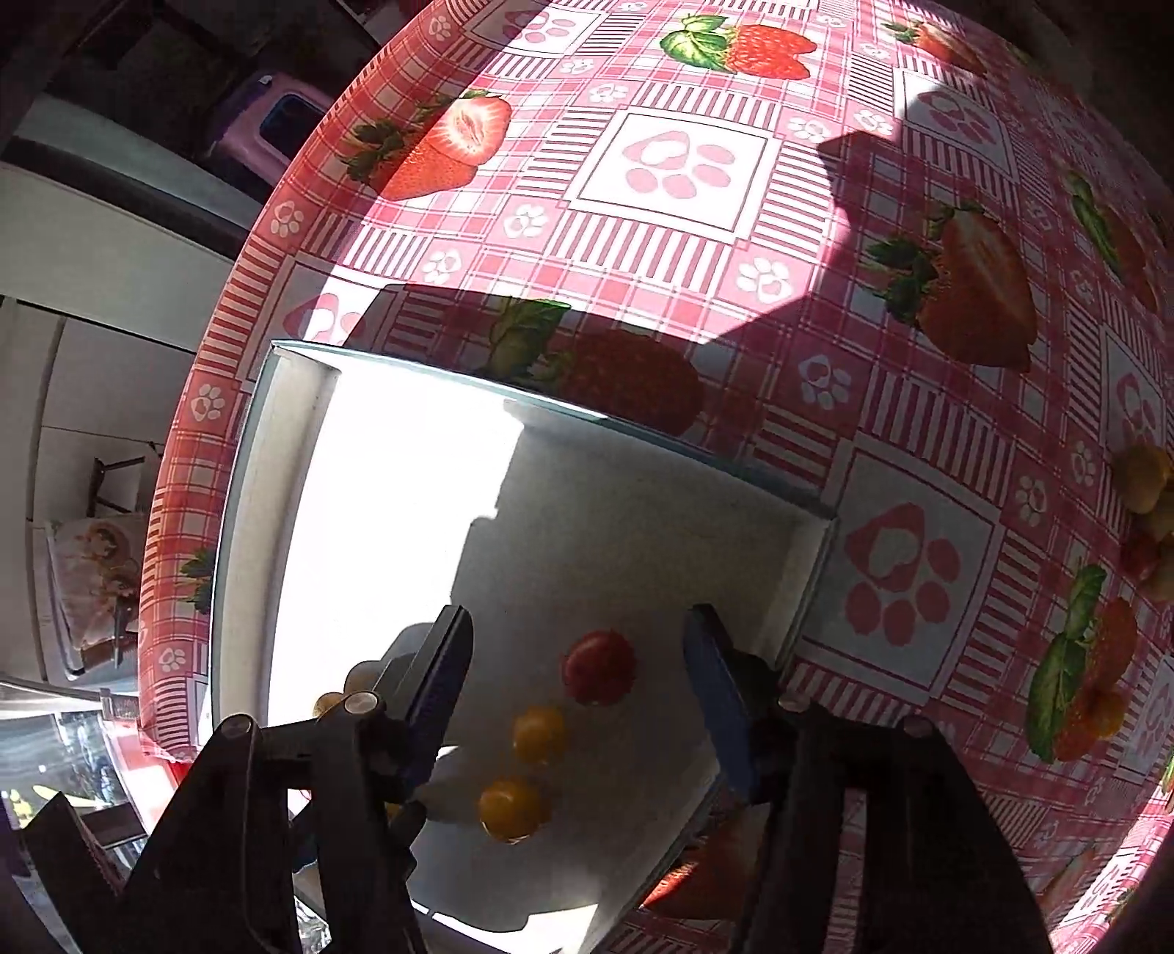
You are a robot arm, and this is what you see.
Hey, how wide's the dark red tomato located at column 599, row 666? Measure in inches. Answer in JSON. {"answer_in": 0.9}
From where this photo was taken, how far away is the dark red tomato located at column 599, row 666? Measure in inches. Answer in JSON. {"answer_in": 4.9}
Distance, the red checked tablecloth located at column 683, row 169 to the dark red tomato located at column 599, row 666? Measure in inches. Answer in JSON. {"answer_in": 7.3}
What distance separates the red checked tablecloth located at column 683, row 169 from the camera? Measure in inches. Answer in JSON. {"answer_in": 5.6}
